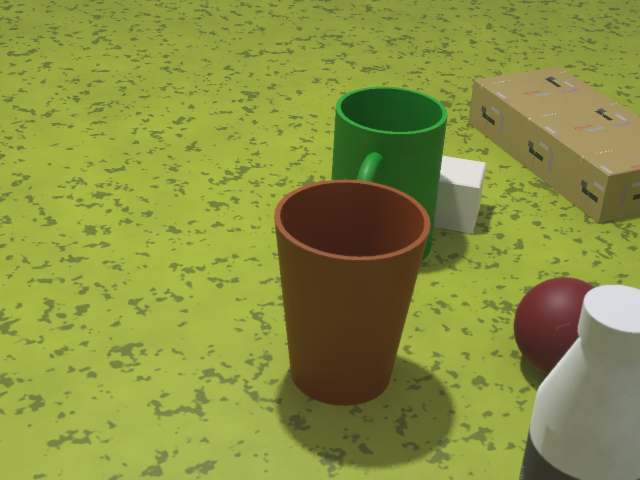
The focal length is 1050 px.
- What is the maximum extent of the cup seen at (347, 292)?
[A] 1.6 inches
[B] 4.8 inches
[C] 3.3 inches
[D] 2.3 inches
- [B] 4.8 inches
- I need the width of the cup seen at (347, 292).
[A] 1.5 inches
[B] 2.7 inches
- [B] 2.7 inches
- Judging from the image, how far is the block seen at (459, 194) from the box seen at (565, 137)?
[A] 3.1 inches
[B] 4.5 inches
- [B] 4.5 inches
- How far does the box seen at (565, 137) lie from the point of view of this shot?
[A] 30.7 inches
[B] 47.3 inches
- [A] 30.7 inches
